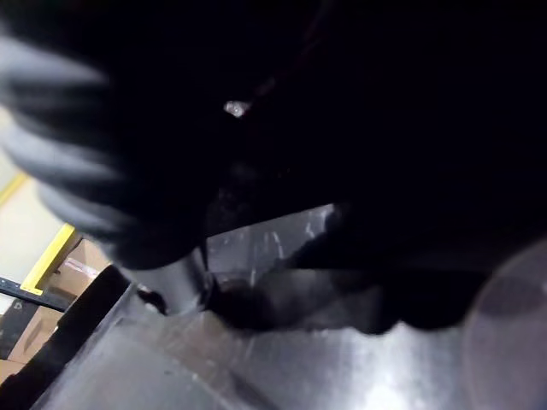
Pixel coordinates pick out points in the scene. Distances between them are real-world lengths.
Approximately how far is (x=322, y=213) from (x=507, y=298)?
4.6cm

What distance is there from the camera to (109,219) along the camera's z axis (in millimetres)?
61

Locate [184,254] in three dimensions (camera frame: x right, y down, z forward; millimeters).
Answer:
(-22, 10, 76)

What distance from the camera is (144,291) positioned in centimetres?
8.4

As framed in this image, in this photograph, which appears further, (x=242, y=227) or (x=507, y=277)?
(x=242, y=227)

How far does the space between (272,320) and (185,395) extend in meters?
0.045

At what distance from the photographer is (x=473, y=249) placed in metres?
0.063

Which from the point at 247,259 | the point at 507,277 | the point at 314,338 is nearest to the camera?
the point at 507,277

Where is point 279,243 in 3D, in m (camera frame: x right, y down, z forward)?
(0.006, 0.008, 0.091)

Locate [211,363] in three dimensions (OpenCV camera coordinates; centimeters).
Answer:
(-1.7, 4.8, 9.0)

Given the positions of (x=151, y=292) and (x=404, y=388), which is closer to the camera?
(x=404, y=388)

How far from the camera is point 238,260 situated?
0.101m

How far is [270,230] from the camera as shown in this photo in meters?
0.097

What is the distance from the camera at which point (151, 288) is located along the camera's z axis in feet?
0.269

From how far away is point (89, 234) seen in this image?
63 millimetres

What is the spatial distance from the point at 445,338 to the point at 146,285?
0.076m

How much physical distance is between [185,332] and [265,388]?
0.046 m

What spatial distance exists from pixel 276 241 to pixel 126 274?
47 millimetres

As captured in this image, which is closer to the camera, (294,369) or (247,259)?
(294,369)

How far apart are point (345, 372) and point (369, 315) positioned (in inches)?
0.56

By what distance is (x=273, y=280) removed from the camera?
0.281 feet

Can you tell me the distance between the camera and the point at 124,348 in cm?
13.0

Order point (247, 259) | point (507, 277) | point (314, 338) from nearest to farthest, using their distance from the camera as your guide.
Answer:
point (507, 277) < point (314, 338) < point (247, 259)
